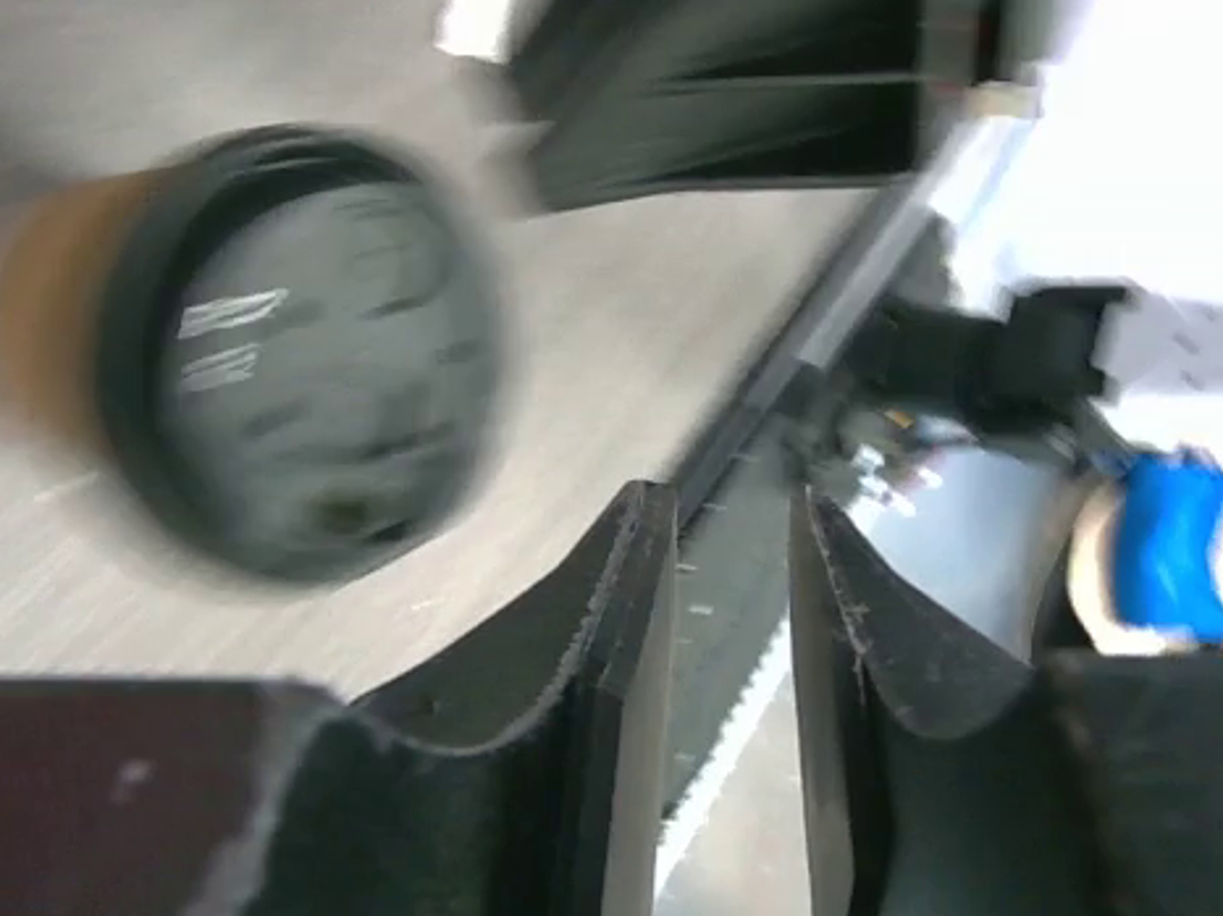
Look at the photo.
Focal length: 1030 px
How wide is the black lid, so I know how far to open the claw in m? No need to be exact. Number only.

0.07

If I'm looking through this camera, how far away is the black lid in m? No need to be exact. Number only.

0.17

